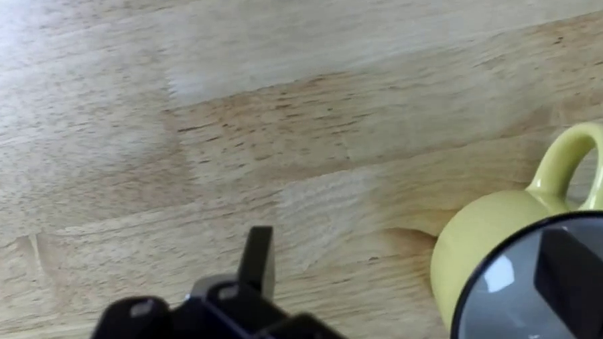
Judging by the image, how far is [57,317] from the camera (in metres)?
0.288

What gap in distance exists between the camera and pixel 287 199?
0.873 ft

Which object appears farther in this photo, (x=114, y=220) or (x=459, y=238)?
(x=114, y=220)

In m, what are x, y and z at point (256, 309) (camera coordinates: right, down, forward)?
(-0.010, 0.031, 0.109)

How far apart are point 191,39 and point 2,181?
0.134 m

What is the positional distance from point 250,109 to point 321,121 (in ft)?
0.124

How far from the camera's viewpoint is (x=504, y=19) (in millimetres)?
245

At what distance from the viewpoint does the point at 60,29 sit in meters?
0.267

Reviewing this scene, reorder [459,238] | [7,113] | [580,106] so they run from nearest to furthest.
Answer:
1. [459,238]
2. [580,106]
3. [7,113]

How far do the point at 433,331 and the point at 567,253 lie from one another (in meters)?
0.144

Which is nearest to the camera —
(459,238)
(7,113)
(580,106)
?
(459,238)

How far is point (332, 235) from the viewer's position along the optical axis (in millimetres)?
266

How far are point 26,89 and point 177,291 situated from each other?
0.452ft

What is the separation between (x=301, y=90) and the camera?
25.9cm

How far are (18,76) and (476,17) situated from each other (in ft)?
0.798

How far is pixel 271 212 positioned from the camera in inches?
10.54

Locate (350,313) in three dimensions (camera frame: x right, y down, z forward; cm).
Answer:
(2.7, 8.1, 27.0)

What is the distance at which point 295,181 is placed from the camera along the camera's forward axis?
0.868ft

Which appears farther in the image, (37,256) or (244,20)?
(37,256)

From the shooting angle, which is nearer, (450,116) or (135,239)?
(450,116)

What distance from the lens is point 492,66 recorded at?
248mm

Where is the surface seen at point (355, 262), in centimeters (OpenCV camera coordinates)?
(3.0, 5.1, 26.7)

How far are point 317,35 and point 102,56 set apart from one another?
0.378 feet
